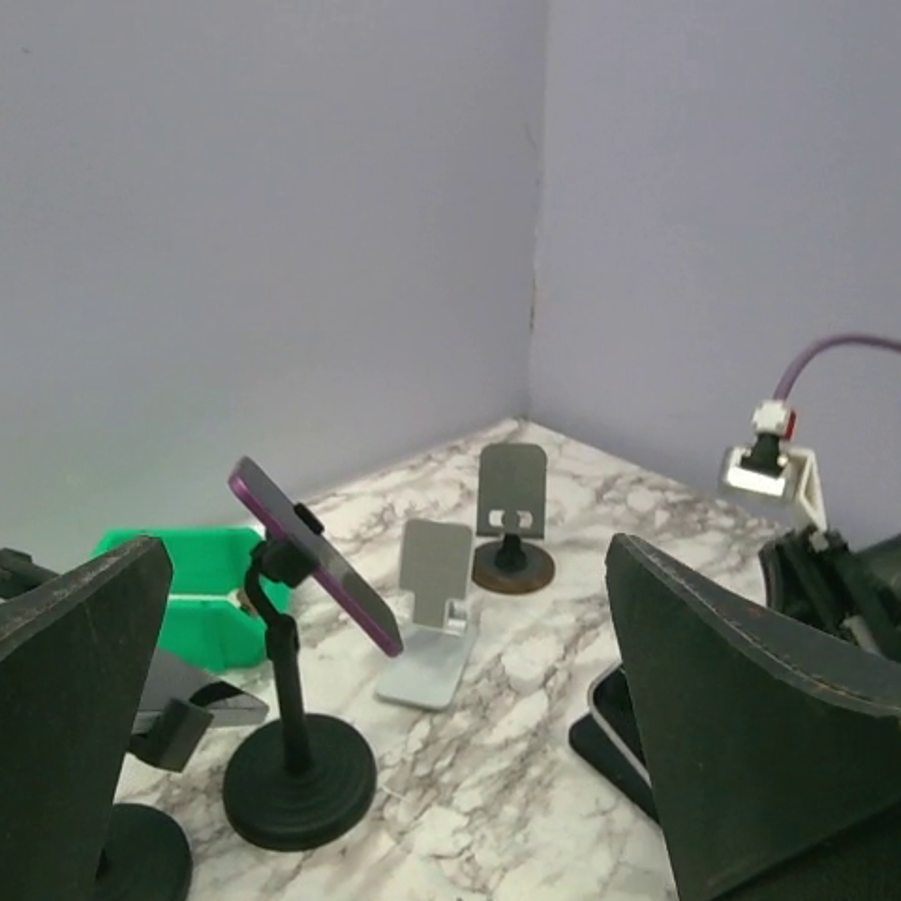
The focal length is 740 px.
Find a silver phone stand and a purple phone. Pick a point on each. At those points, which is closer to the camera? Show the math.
Silver phone stand: pixel (421, 680), depth ~ 63.7 cm
Purple phone: pixel (258, 492), depth ~ 41.5 cm
Comparison: 41.5 < 63.7
Closer to the camera: purple phone
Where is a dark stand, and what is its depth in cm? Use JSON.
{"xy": [299, 779], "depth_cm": 52.7}
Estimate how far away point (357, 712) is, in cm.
60.6
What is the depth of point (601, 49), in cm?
88.5
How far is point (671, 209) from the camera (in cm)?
88.0
